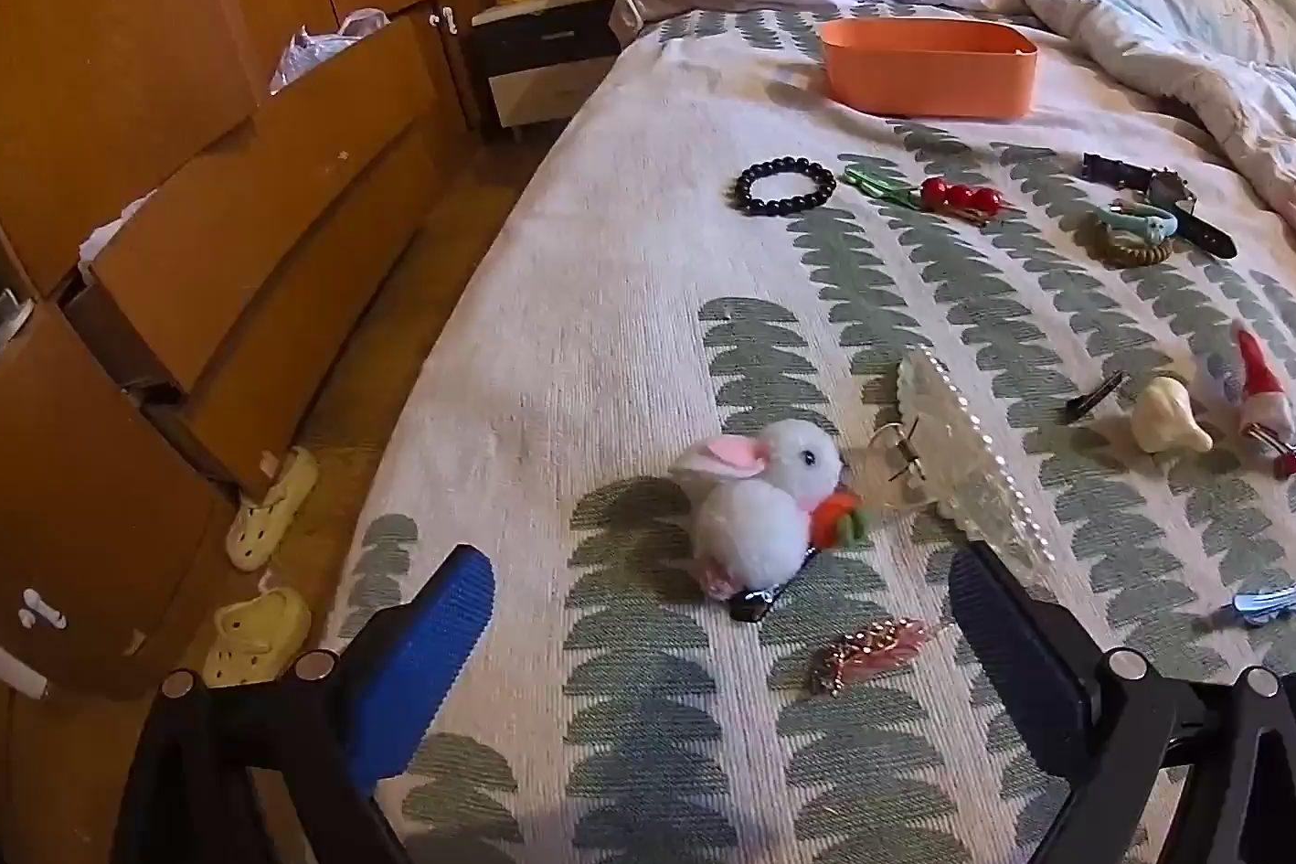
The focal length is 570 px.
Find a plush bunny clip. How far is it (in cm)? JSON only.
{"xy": [769, 500], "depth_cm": 16.3}
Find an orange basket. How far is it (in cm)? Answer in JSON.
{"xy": [886, 67], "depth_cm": 39.8}
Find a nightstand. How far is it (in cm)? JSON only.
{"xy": [540, 54], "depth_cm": 128.7}
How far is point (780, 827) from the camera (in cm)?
12.0
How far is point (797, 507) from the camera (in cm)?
16.6
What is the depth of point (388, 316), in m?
1.003
